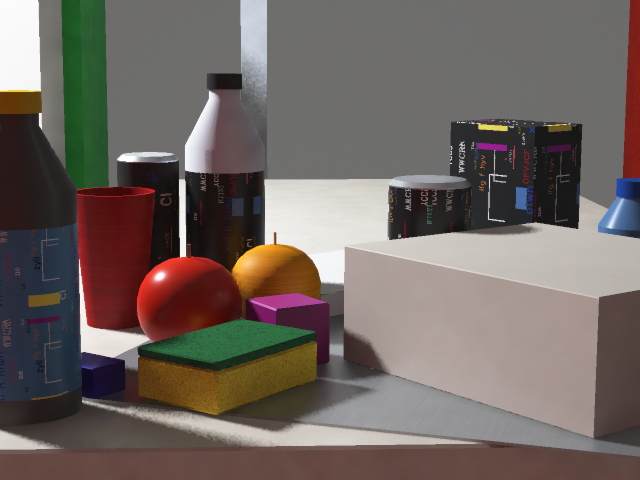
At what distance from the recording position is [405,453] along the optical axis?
29.37 inches

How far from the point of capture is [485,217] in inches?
44.07

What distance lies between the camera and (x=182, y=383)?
0.808m

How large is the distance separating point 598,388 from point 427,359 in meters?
0.145

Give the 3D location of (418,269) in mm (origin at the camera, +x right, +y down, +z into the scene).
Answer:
(66, 20, 862)

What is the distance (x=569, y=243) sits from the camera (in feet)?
3.072

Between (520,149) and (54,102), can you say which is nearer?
(520,149)

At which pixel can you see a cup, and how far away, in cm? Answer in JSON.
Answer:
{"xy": [114, 252], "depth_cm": 102.3}

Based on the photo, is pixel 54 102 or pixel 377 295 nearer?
pixel 377 295

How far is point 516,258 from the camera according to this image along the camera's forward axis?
34.28 inches

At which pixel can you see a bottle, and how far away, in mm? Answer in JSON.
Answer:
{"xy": [224, 177], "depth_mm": 1065}

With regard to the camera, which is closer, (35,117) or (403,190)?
(35,117)

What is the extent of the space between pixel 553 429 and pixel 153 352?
255 mm

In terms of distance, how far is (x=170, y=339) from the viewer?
33.43 inches

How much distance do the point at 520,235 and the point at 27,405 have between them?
1.306 ft

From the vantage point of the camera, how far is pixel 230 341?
33.24 inches

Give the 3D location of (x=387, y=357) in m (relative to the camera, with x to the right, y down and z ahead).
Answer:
(0.047, 0.082, 0.896)

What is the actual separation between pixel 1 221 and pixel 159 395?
0.154 metres

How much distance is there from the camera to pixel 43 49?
6.569ft
